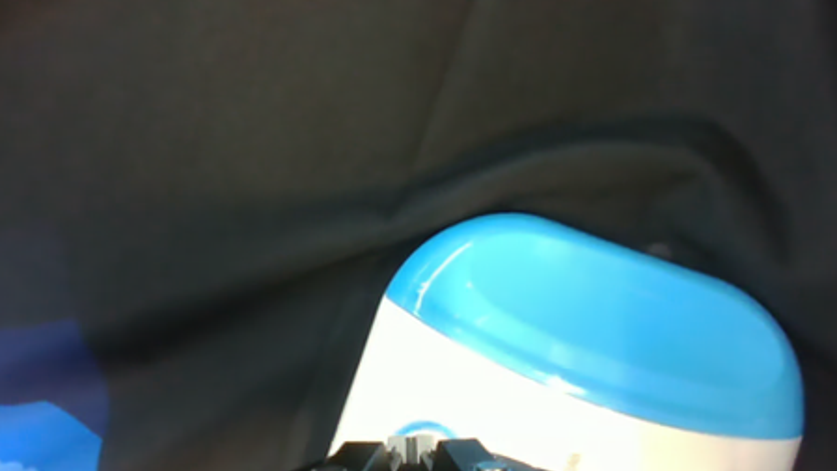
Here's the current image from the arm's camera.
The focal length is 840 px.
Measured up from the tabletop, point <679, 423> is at 24 mm.
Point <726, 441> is 23 mm above the tabletop.
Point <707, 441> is 23 mm above the tabletop.
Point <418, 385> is 20 mm above the tabletop.
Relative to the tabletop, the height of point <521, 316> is 19 mm.
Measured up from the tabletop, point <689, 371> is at 20 mm.
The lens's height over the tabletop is 291 mm.
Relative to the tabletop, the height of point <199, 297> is 0 mm.
